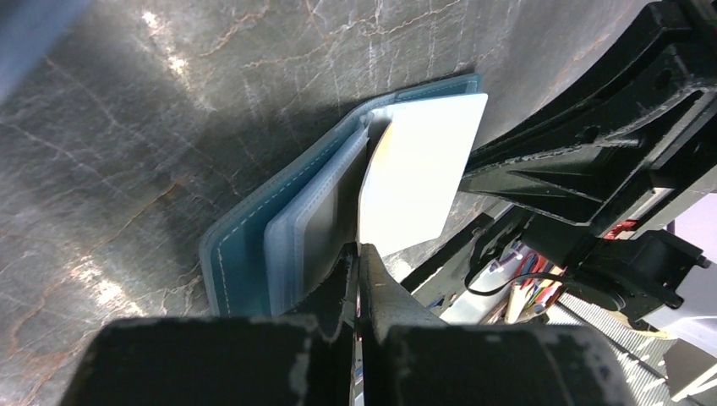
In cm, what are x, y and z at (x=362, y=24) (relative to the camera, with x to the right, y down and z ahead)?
(-0.1, -5.9, 11.9)

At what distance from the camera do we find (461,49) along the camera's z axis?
0.538 ft

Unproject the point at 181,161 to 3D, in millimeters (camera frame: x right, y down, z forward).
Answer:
(-52, -12, 103)

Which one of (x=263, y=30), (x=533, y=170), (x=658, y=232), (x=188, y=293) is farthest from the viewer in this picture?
(x=658, y=232)

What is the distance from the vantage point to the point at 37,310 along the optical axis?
98 millimetres

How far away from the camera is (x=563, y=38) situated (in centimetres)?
23.4

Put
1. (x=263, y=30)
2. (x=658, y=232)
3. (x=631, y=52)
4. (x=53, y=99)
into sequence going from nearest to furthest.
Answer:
(x=53, y=99) < (x=263, y=30) < (x=631, y=52) < (x=658, y=232)

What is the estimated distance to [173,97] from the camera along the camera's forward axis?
91mm

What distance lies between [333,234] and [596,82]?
13.9 cm

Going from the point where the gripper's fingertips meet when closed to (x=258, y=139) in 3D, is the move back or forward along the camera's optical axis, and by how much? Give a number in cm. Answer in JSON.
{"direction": "back", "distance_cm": 3.3}

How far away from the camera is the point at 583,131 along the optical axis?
16.4cm

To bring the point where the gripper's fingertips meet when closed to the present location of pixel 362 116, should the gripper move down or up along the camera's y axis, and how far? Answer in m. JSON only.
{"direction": "up", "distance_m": 0.053}

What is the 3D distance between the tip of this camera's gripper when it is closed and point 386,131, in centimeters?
5.0

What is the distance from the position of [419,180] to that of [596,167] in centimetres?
9.1

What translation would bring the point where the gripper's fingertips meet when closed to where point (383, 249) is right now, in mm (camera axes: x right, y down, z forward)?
(13, 7, 55)

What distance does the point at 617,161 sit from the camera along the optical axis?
173 mm

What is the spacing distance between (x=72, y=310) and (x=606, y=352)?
130 mm

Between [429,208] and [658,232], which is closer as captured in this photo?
[429,208]

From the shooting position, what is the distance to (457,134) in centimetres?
17.5

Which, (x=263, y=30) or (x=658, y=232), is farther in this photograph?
(x=658, y=232)

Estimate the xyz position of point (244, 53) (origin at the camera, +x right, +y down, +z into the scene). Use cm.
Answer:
(-3.2, -4.1, 9.8)

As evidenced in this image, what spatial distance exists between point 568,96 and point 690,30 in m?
0.048

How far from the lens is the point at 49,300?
0.099 meters

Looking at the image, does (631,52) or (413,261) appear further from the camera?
(413,261)

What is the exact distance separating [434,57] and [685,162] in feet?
0.390

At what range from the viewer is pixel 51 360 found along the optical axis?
10.9cm

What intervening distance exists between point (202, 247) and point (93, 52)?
2.62 inches
